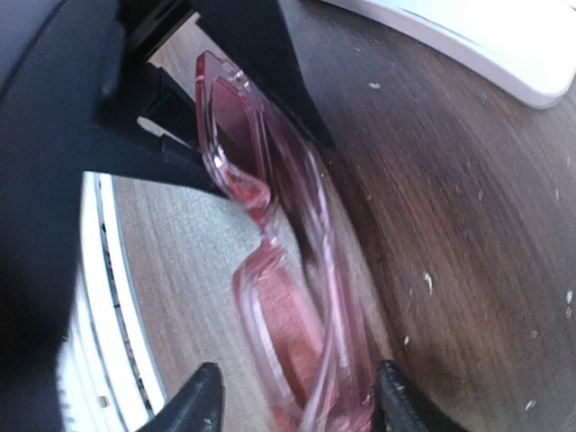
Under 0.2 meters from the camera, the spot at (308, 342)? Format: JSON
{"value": true}

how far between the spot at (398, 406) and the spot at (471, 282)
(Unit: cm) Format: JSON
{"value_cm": 5.5}

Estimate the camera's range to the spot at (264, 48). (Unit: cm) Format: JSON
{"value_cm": 6.8}

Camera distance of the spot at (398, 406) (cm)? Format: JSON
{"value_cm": 6.6}

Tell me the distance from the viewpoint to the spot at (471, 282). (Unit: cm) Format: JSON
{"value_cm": 9.7}

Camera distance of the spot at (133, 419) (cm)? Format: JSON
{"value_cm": 13.1}

